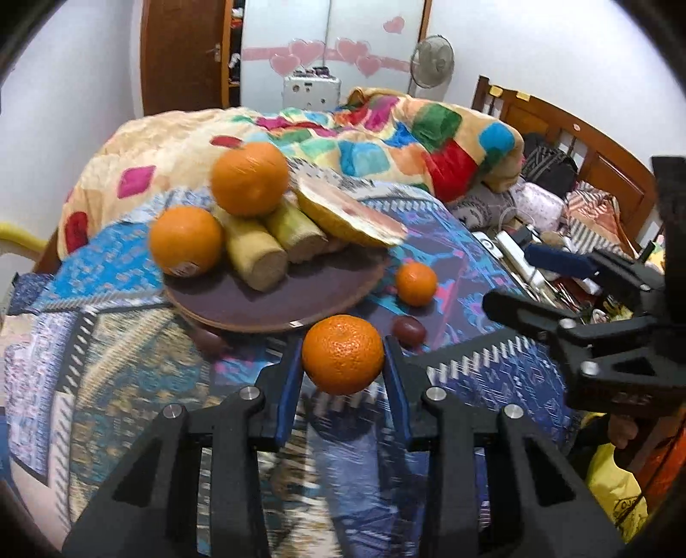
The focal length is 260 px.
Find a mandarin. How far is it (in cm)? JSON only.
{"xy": [343, 354], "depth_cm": 10.1}
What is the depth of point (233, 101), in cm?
153.8
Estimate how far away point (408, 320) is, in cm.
17.4
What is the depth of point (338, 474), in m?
0.106
